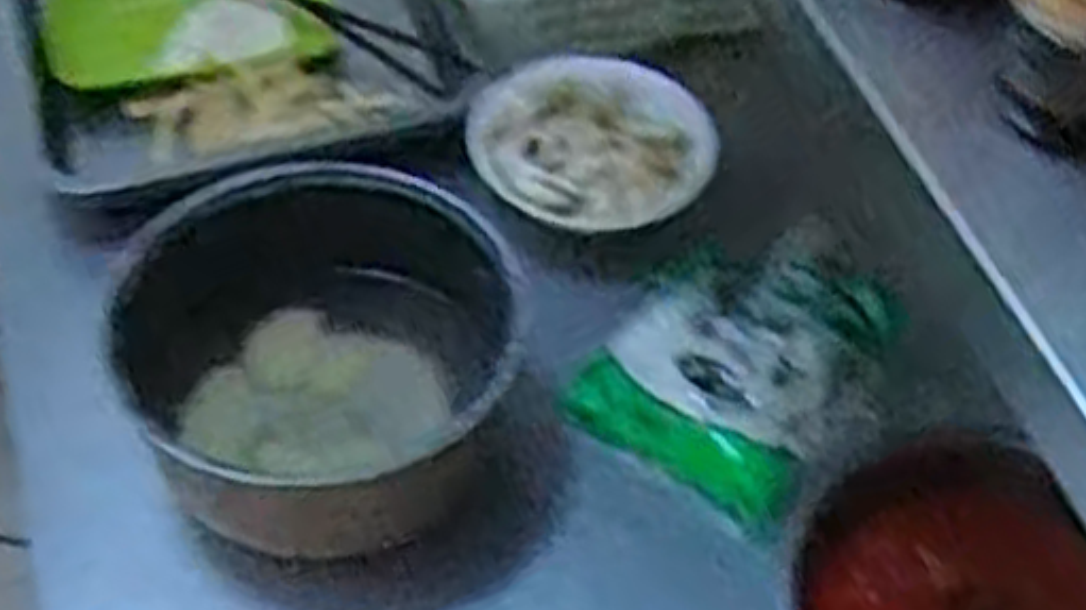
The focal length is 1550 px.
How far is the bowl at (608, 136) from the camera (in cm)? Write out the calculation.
Edges: (465, 145), (720, 145)
Real size ≈ 15.8 cm
Size in the image = 720 - 465 = 255 px
Depth = focal length * real size / size in the image = 1550 * 15.8 / 255 = 96.0 cm
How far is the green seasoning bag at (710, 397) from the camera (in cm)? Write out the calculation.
Edges: (830, 232), (647, 466)
Real size ≈ 17.0 cm
Size in the image = sqrt((830 - 647)^2 + (466 - 232)^2) = 297 px
Depth = focal length * real size / size in the image = 1550 * 17.0 / 297 = 88.7 cm
